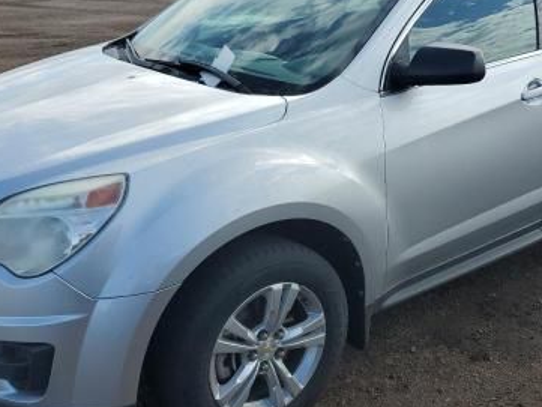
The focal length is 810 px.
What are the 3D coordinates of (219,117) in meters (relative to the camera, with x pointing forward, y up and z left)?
(2.89, 0.30, 0.18)

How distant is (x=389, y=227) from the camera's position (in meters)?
3.23

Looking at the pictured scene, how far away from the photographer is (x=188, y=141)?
278 centimetres

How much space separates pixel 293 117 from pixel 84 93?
2.95ft

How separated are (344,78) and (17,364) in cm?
156

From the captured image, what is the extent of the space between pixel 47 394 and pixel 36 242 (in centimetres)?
48

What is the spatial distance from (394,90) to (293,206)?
0.71 m

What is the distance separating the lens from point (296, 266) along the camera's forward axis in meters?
2.91

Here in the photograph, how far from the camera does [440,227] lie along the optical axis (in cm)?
347

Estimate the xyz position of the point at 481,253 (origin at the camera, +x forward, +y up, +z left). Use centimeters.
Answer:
(379, -23, -100)

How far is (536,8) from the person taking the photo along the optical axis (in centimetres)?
385

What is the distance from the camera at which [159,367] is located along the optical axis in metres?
2.74

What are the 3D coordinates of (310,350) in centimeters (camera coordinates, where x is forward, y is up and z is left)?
(312, -57, -15)

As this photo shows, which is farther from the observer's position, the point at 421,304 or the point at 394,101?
the point at 421,304

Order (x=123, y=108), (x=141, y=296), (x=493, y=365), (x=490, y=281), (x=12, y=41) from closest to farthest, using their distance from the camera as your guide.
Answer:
(x=141, y=296) → (x=123, y=108) → (x=493, y=365) → (x=490, y=281) → (x=12, y=41)

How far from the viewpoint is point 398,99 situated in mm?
3220

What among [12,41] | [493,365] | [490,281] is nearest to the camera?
[493,365]

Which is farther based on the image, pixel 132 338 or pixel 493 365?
pixel 493 365

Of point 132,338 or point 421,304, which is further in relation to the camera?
point 421,304

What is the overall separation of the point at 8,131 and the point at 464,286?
8.38 ft

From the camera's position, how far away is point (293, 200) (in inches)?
112

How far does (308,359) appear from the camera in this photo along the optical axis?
312 centimetres

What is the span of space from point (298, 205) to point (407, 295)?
2.93 ft
